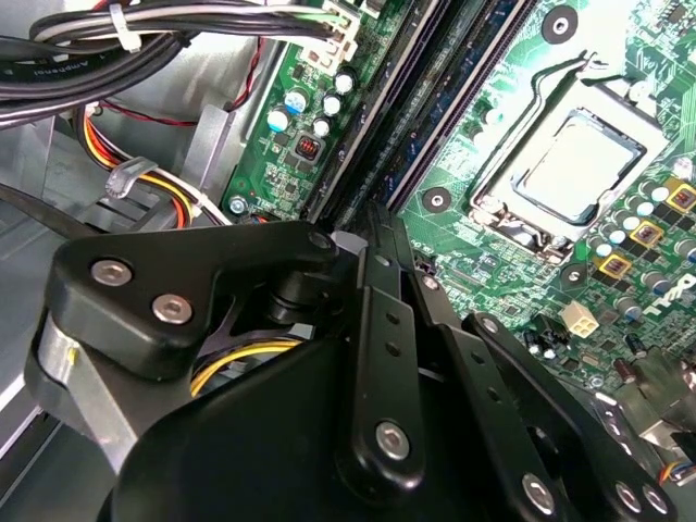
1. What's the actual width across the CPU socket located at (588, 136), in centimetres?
Around 5.2 centimetres, I'd say.
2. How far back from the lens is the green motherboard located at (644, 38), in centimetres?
It's about 14.7 centimetres away.
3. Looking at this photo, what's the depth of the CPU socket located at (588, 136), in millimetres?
I'd estimate 161 millimetres.
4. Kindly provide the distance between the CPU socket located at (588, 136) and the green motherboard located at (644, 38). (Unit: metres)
Around 0.035 metres, point to point.
